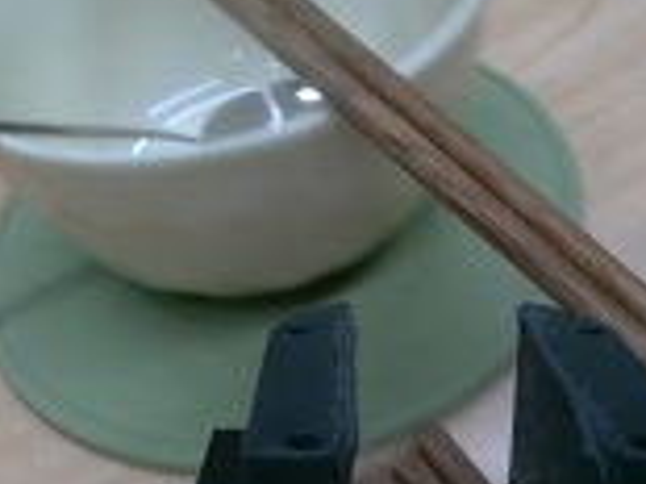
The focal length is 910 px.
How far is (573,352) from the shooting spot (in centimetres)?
9.3

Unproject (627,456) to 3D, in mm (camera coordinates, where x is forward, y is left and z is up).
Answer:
(73, -25, -18)

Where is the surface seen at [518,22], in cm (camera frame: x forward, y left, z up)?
(43.2, -9.2, 10.1)

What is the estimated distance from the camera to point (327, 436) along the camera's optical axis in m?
0.08

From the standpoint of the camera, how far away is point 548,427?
3.59 inches

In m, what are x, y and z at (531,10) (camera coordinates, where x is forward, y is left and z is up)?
(0.438, -0.099, 0.108)

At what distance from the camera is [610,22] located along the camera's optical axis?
42.5cm

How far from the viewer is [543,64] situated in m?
0.41

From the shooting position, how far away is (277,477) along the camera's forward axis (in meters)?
0.07

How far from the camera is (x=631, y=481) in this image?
7.2 cm

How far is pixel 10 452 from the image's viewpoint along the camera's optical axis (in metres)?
0.27

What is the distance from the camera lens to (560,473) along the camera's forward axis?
0.283ft
